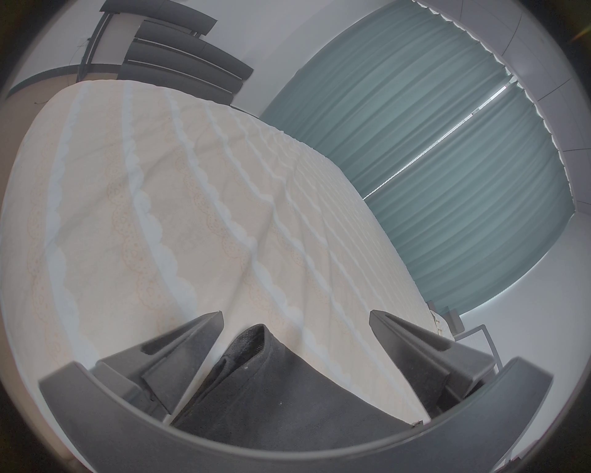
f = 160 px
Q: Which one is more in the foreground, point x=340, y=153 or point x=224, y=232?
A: point x=224, y=232
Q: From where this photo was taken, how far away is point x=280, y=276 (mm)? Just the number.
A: 171
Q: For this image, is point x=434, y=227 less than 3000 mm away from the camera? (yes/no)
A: Yes.
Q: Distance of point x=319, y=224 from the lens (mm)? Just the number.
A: 314
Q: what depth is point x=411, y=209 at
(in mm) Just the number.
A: 1262
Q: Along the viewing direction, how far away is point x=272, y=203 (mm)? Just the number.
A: 233
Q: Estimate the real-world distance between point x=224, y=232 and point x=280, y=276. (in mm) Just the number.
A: 75
